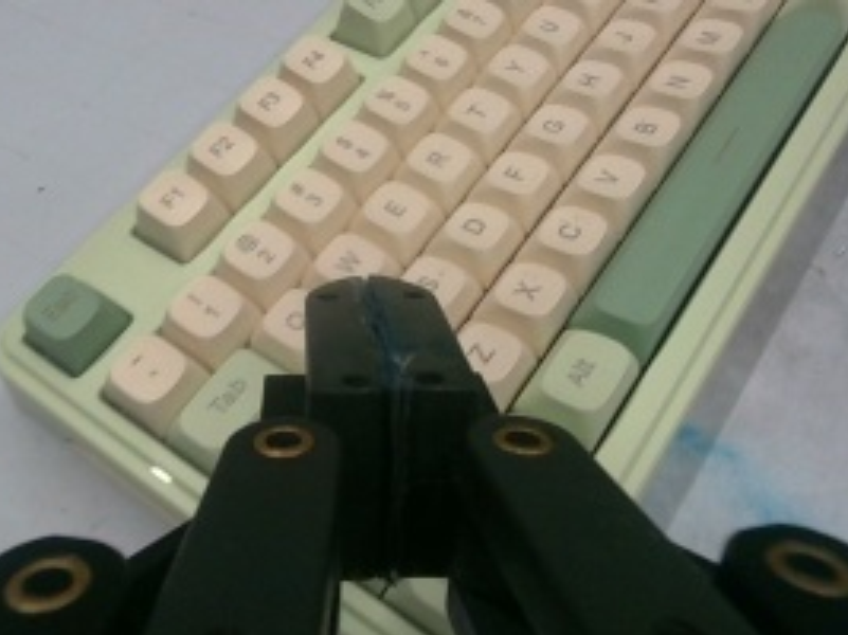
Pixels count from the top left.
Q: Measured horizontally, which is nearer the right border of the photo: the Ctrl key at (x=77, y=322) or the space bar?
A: The space bar
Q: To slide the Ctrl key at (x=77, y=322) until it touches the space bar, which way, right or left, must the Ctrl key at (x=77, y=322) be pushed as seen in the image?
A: Right
